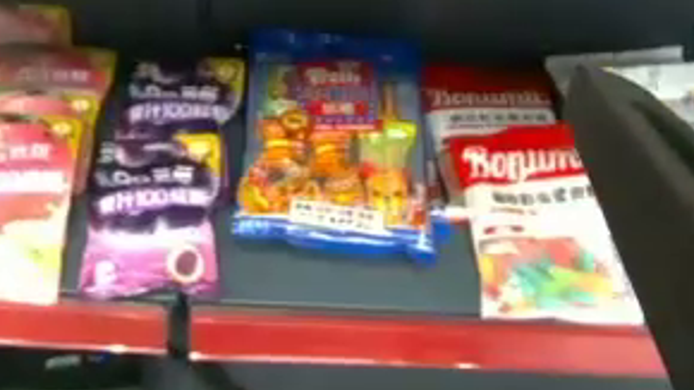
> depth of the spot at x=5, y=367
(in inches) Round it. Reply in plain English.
It's roughly 35 inches from the lens.
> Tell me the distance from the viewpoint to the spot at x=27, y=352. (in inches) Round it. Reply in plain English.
Somewhere near 36 inches.
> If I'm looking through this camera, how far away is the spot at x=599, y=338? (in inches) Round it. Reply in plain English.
The camera is 26 inches from the spot at x=599, y=338.
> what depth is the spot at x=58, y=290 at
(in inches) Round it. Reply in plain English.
I'd estimate 23 inches.
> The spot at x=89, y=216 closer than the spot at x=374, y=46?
yes
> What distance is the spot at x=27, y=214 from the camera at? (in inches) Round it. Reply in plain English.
24 inches from the camera.
